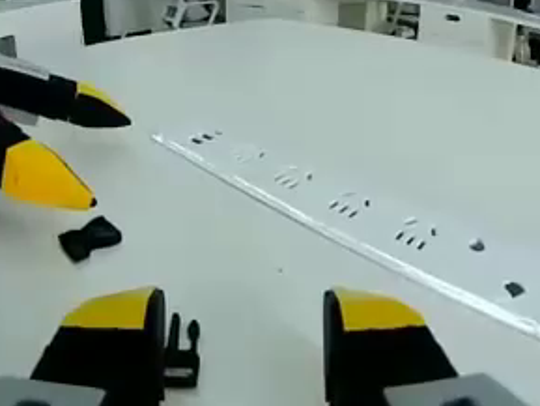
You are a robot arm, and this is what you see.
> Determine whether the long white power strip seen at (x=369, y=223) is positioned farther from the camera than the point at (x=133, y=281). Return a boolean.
True
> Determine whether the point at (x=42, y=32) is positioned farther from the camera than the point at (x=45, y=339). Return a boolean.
True
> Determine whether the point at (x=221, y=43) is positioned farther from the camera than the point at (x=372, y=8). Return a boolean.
False
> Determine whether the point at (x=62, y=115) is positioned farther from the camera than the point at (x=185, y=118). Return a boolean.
False
